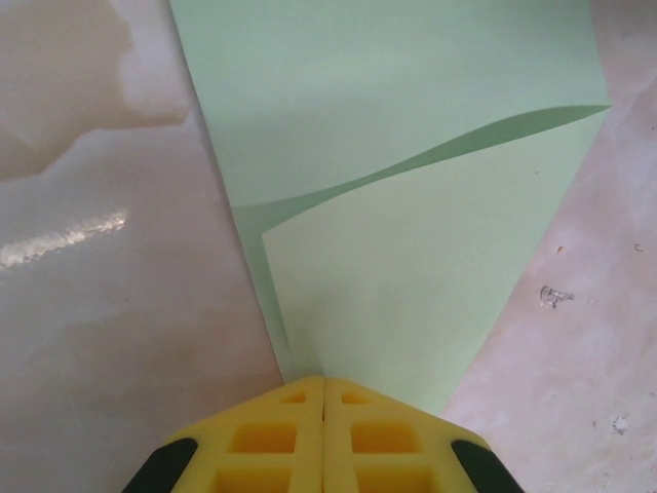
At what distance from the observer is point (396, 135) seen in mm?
90

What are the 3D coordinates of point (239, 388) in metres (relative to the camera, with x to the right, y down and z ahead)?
(-0.018, 0.031, 0.089)

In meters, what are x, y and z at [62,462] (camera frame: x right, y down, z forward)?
(-0.052, 0.043, 0.080)

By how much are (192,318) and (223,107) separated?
0.141 feet

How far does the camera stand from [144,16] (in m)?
0.07

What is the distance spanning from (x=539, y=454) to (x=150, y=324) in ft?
0.38

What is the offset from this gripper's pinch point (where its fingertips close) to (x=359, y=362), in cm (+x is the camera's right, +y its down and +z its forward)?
(0.8, -0.7, 0.3)

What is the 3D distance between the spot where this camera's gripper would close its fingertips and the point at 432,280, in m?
0.04

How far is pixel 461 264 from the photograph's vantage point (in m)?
0.10

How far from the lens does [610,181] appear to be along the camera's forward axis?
0.366ft

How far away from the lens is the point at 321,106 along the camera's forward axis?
84 millimetres

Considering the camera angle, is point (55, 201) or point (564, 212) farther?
point (564, 212)

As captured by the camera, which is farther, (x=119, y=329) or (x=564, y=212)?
(x=564, y=212)

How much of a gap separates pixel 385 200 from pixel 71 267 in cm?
6.6

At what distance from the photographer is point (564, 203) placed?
0.11m

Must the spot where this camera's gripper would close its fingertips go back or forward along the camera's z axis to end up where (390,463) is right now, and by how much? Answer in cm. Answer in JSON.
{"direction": "back", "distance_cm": 3.5}

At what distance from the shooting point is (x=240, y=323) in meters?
0.09

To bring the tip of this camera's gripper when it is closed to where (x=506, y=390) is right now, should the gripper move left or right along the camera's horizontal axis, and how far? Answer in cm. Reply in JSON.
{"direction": "right", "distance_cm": 5.1}

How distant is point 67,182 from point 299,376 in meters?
0.06

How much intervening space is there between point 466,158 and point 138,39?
0.07 meters

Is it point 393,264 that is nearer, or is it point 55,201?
point 55,201

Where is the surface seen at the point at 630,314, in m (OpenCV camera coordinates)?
(0.095, 0.020, 0.122)

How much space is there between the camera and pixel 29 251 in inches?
2.86

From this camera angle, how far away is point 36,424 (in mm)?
78
